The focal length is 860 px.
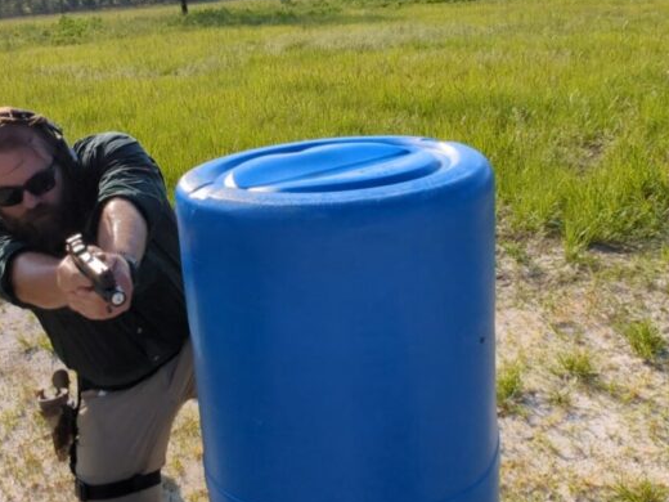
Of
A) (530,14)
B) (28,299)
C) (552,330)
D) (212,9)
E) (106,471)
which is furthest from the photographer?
(212,9)

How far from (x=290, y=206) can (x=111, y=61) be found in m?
13.1

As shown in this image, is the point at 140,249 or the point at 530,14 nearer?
the point at 140,249

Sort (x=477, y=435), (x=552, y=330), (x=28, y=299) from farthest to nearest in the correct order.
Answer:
(x=552, y=330) → (x=28, y=299) → (x=477, y=435)

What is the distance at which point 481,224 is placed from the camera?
149 centimetres

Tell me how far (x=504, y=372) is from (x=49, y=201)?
1775 mm

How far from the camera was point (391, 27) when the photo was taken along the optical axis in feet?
51.6

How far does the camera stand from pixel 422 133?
623 cm

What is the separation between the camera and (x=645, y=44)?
31.5 feet

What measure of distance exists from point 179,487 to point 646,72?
20.3 ft

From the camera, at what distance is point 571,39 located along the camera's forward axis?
1088 centimetres

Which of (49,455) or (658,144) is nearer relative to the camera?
(49,455)

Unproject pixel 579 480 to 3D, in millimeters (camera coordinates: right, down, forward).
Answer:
(738, 691, 2636)

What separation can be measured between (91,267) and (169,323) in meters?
0.98

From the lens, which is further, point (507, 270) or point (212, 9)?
point (212, 9)

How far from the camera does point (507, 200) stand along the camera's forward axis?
4903mm

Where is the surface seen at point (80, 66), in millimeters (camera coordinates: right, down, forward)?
(-3956, -2875, 13253)

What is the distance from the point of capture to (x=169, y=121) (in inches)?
280

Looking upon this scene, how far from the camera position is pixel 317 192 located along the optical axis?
139 centimetres

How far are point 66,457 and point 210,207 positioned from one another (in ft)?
6.04

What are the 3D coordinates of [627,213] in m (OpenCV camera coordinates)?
(1.50, -0.20, 4.43)

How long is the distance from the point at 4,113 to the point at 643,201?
3409 millimetres

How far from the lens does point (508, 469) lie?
2716mm
